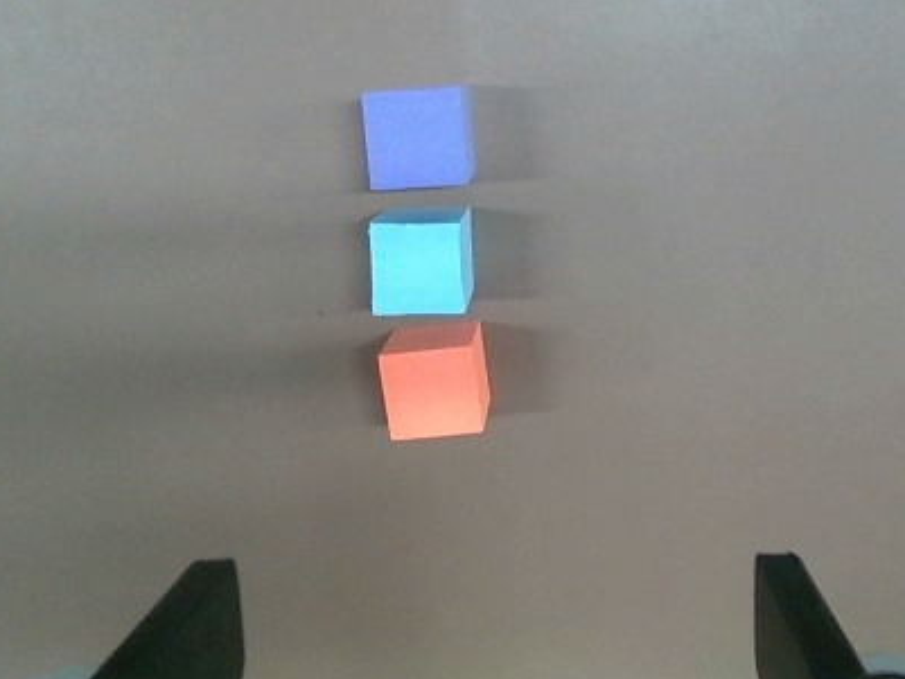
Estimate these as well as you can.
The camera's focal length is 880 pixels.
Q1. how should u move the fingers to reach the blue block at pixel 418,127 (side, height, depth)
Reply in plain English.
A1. 6.9 centimeters to the left, 9.3 centimeters up and 38.3 centimeters forward, relative to the hand.

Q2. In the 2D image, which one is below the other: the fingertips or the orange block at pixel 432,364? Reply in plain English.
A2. In the 2D image, the fingertips are below the orange block at pixel 432,364.

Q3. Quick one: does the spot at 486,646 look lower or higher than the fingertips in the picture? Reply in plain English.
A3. In the picture, the spot at 486,646 appears lower than the fingertips.

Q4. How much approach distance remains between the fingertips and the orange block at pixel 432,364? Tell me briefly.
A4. Still 40.1 centimeters.

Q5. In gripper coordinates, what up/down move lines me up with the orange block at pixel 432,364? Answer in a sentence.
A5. The up/down offset of the orange block at pixel 432,364 from the tool axis, in the gripper's own frame, is 5.9 centimeters down.

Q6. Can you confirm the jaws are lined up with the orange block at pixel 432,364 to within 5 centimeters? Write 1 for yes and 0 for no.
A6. 0

